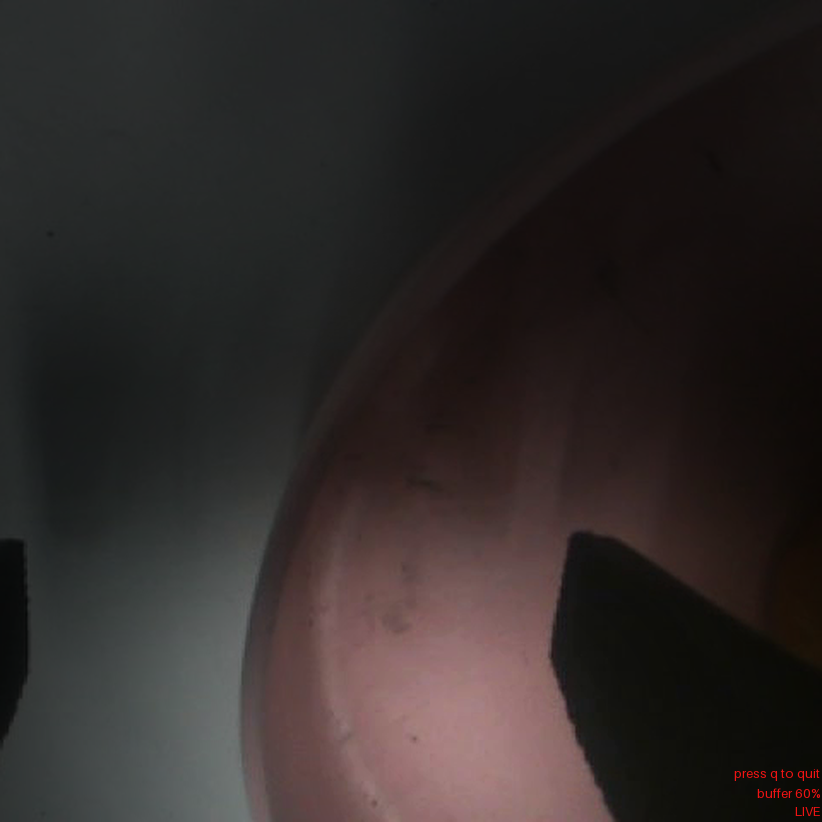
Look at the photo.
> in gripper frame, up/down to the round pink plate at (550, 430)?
Up 2.4 cm
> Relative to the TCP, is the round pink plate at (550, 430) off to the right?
Yes
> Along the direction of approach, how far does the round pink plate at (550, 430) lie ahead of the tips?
0.5 cm
